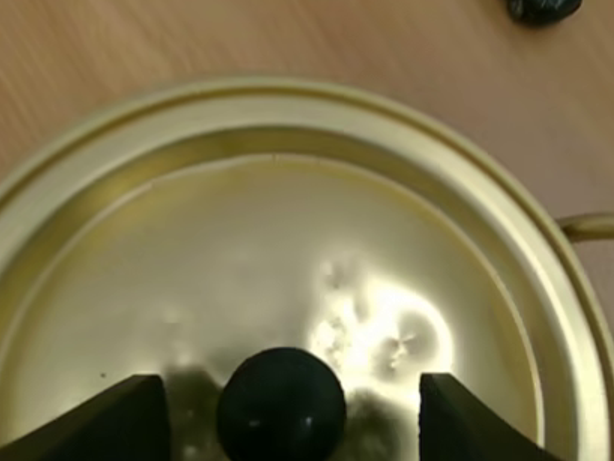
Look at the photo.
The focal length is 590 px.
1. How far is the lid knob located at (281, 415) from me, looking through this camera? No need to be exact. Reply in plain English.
The depth is 11 centimetres.
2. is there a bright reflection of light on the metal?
yes, there is
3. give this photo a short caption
gripper reaching for a lid's knob
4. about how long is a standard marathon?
a marathon is about 42.2 kilometres, or 26.2 miles, long.
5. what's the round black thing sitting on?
a shiny gold-coloured lid
